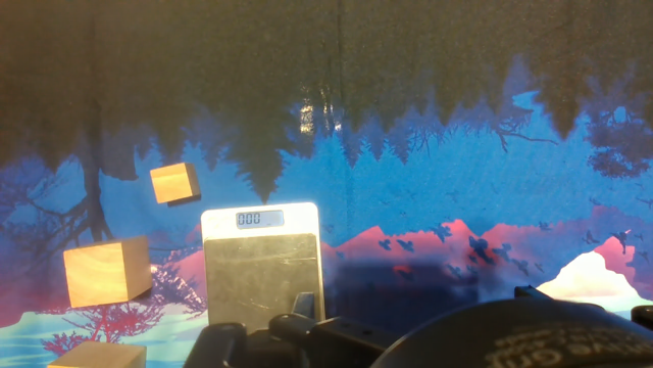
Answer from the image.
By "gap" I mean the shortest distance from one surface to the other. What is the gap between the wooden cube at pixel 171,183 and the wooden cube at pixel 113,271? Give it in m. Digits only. 0.038
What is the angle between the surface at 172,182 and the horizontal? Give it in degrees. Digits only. 0
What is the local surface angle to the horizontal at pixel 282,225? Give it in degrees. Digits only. 9
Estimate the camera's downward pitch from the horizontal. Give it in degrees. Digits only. 89
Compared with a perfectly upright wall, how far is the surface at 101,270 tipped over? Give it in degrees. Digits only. 88
